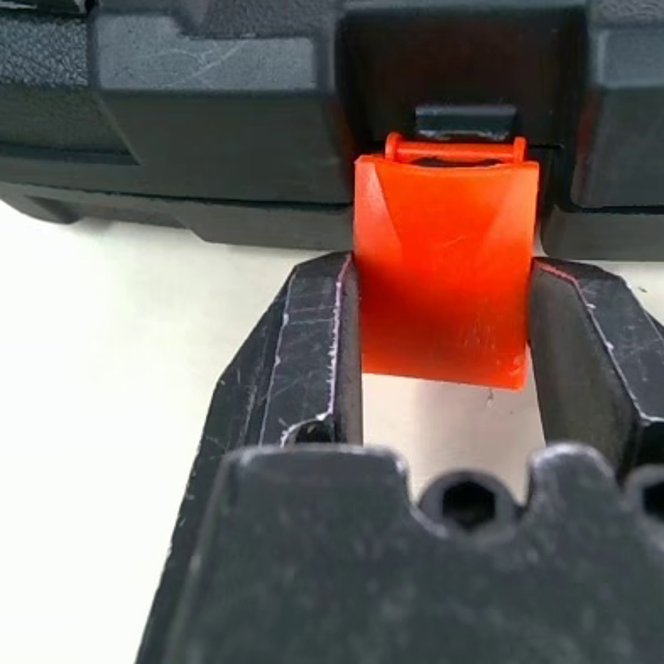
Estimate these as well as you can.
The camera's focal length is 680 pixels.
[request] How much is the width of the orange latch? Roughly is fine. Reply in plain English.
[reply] 0.03 m or so.
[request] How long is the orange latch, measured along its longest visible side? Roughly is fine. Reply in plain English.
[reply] Somewhere around 0.04 m.
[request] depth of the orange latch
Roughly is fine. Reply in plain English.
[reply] I'd say 0.10 m.
